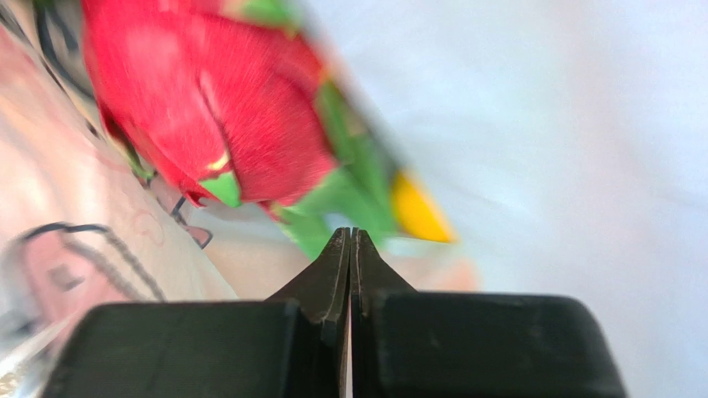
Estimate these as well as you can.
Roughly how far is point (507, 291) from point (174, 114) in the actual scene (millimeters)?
297 mm

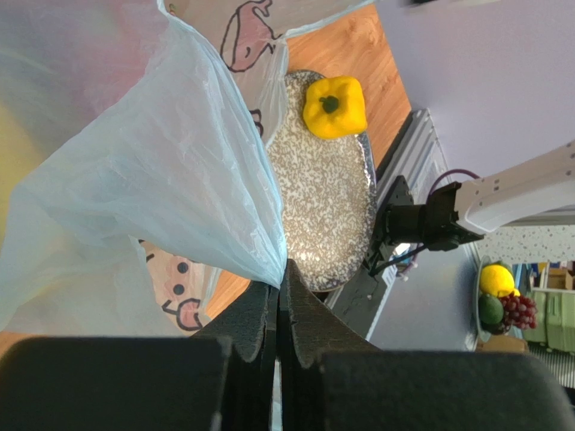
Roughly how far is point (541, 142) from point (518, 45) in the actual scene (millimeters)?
218 mm

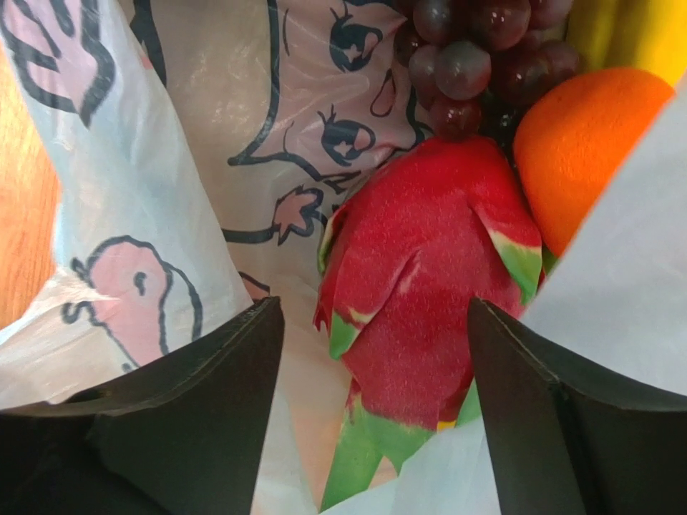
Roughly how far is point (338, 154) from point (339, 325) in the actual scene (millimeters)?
78 mm

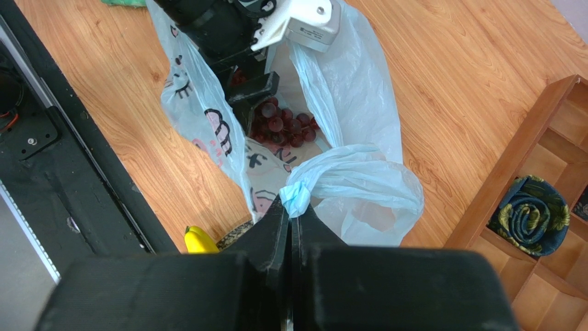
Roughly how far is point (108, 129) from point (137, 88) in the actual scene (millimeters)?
77 mm

